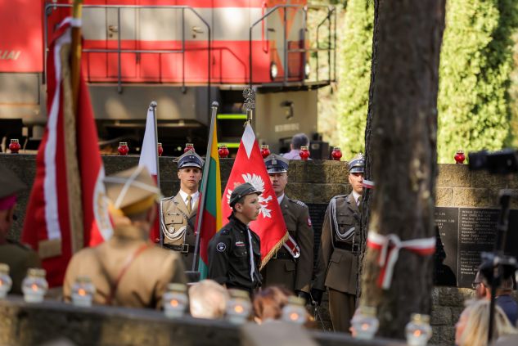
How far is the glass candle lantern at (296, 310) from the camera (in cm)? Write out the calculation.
Opposite edges: (294, 295), (294, 323)
Actual size ~ 11.3 cm
Size in pixels = 323 - 295 = 28 px
Focal length ~ 2030 px
Depth = focal length * actual size / size in pixels = 2030 * 11.3 / 28 = 819.2 cm
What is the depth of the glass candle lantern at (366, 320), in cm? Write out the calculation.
Opposite edges: (364, 305), (364, 339)
Actual size ~ 13.5 cm
Size in pixels = 339 - 305 = 34 px
Depth = focal length * actual size / size in pixels = 2030 * 13.5 / 34 = 806.0 cm
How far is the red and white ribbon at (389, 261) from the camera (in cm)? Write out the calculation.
Opposite edges: (366, 245), (435, 245)
Actual size ~ 30.7 cm
Size in pixels = 435 - 366 = 69 px
Depth = focal length * actual size / size in pixels = 2030 * 30.7 / 69 = 903.2 cm
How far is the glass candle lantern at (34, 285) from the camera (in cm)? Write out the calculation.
Opposite edges: (34, 268), (34, 302)
Actual size ~ 14.6 cm
Size in pixels = 302 - 268 = 34 px
Depth = focal length * actual size / size in pixels = 2030 * 14.6 / 34 = 871.7 cm
